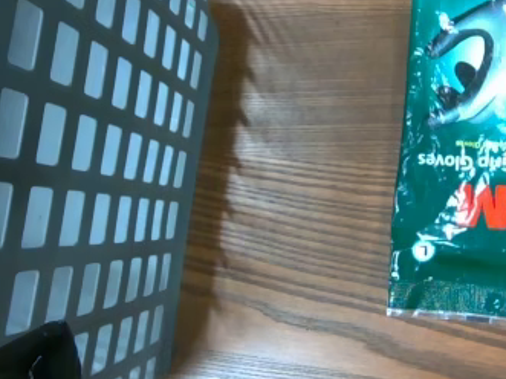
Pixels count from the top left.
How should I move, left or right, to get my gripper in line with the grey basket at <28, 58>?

With respect to the fingers, the grey basket at <28, 58> is located on the left.

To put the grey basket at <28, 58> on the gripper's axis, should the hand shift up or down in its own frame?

In gripper coordinates, the vertical direction toward the grey basket at <28, 58> is up.

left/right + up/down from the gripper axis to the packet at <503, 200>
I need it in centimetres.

To center the packet at <503, 200> on the tool axis, the gripper moves 12.3 cm to the right and 8.9 cm down.

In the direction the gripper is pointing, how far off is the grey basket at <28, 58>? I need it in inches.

The remaining forward travel before the fingers are even with the grey basket at <28, 58> is 5.0 in.

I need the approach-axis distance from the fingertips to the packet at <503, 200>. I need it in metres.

For the fingertips to be even with the packet at <503, 200>, the arm must advance 0.219 m.

